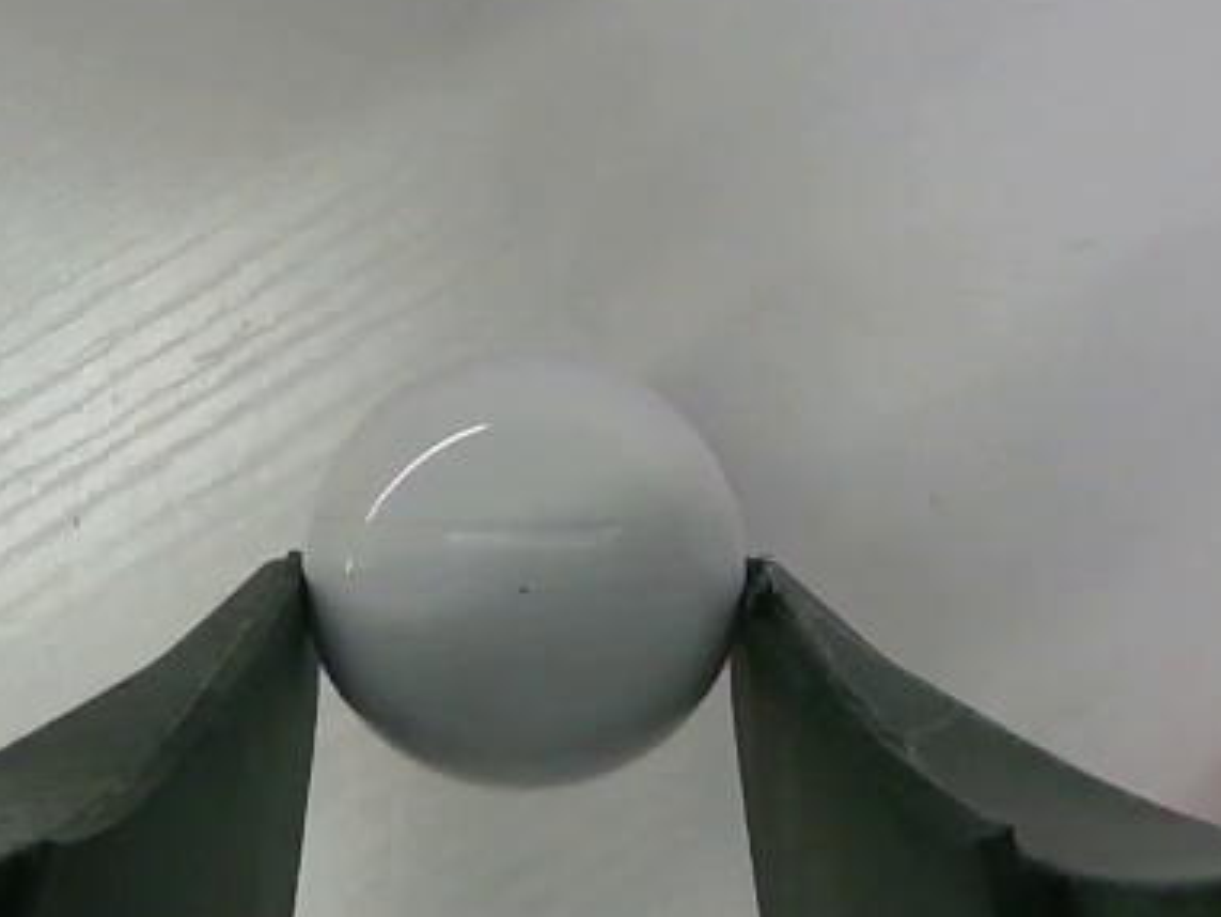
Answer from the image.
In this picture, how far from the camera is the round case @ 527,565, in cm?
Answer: 13
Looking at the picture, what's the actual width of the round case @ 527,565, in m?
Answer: 0.05
